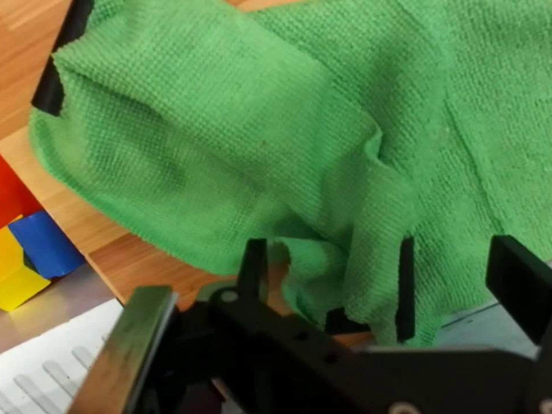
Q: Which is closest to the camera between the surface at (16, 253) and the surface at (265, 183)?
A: the surface at (265, 183)
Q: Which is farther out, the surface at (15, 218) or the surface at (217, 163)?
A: the surface at (15, 218)
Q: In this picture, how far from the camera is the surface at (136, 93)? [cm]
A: ~14.5 cm
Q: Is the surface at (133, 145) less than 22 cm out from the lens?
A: yes
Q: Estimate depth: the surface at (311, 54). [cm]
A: ~15.5 cm
